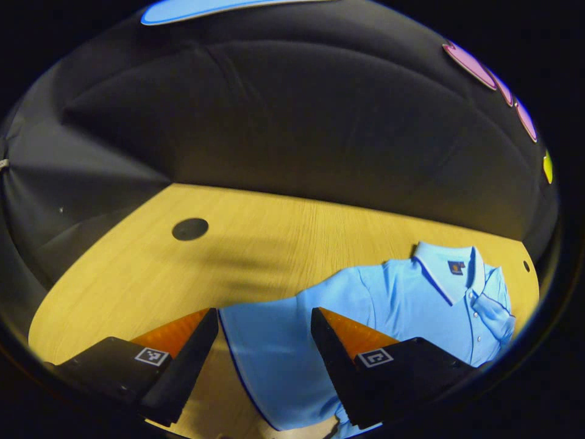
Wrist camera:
* **distant one of the wooden tabletop at x=267, y=237, pixel x=238, y=174:** pixel x=238, y=174
* **which nearer pixel x=170, y=266 vs pixel x=169, y=160:** pixel x=170, y=266
* **depth of pixel x=373, y=143:** 21 cm
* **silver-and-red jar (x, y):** not found
